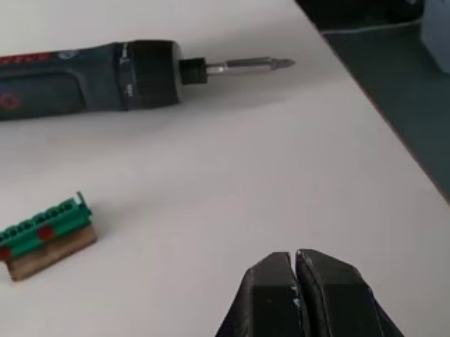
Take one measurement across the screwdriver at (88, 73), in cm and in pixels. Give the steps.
True size ≈ 3.4 cm
Endpoints: (87, 49), (92, 110)
Apparent size = √((92 − 87)² + (110 − 49)²) = 61 px
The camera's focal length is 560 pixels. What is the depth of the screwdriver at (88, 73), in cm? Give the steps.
Depth = focal length × true size / apparent size = 560 × 3.4 / 61 = 31.2 cm
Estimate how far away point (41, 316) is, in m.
0.25
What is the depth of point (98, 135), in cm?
32.5
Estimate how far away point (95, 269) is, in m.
0.27
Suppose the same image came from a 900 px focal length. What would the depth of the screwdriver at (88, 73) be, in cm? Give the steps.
Depth = focal length × true size / apparent size = 900 × 3.4 / 61 = 50.2 cm
